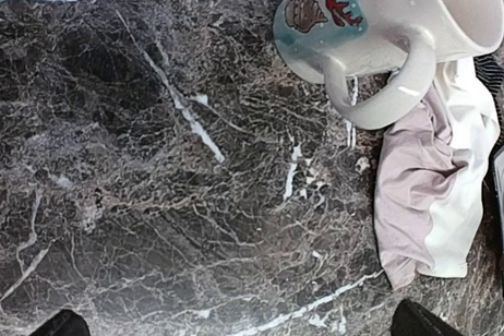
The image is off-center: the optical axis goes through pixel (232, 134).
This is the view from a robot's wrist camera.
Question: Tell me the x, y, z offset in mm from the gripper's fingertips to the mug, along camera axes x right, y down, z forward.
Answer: 77, -114, 58

